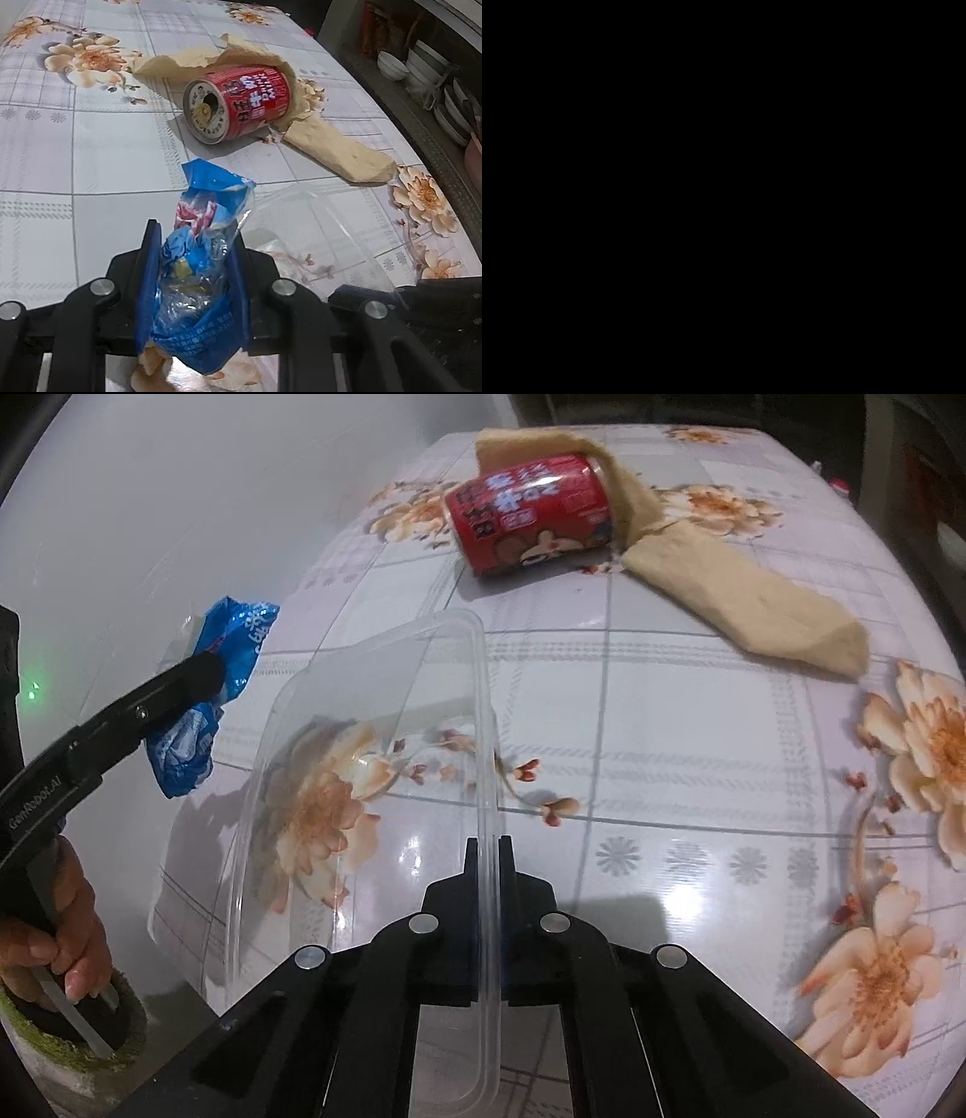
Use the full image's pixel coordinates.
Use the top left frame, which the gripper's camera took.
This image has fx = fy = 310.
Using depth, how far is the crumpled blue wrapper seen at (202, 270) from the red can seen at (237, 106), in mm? 170 mm
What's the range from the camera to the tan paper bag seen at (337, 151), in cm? 31.3 cm
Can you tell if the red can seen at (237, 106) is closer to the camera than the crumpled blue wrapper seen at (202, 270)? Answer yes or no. no
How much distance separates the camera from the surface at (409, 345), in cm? 5.8 cm
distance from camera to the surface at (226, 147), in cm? 28.4 cm
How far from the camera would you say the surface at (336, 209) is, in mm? 285 mm
